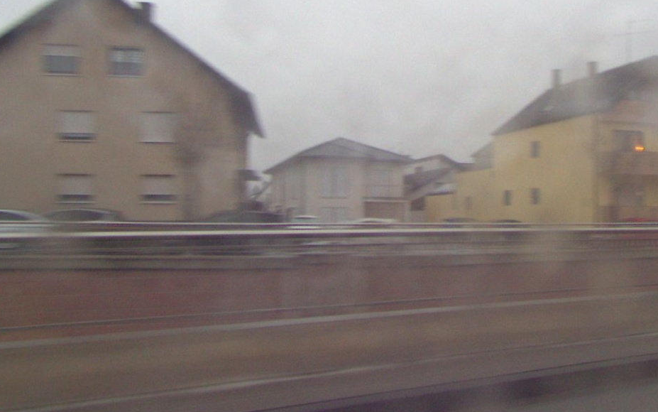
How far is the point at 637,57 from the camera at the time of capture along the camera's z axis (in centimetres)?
3885

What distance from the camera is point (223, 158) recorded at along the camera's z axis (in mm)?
31725

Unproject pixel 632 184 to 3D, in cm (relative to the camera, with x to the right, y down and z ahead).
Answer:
(1533, -103, 3420)

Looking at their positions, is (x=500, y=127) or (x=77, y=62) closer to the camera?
(x=77, y=62)

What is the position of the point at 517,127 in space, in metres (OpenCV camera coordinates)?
(12.26, -4.89, 44.47)

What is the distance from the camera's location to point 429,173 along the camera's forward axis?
67.4m

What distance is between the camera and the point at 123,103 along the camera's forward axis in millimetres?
31499

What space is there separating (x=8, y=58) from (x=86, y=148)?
4936 mm

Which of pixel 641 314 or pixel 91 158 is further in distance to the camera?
pixel 91 158

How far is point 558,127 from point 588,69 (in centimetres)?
527

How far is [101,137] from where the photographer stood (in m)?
31.4

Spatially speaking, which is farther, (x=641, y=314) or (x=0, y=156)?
(x=0, y=156)

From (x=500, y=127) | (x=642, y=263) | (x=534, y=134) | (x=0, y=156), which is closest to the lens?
(x=642, y=263)

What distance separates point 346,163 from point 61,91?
86.6 feet

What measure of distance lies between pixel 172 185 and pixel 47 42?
317 inches

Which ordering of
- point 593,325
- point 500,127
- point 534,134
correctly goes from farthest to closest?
point 500,127 > point 534,134 > point 593,325

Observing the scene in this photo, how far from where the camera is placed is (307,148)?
174 ft

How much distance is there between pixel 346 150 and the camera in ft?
176

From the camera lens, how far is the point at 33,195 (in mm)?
31346

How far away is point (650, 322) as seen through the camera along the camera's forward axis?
6.85m

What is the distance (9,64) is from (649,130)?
1269 inches

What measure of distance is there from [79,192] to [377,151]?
2929cm

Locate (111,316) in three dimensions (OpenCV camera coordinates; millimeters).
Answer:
(-4460, 2183, 14797)
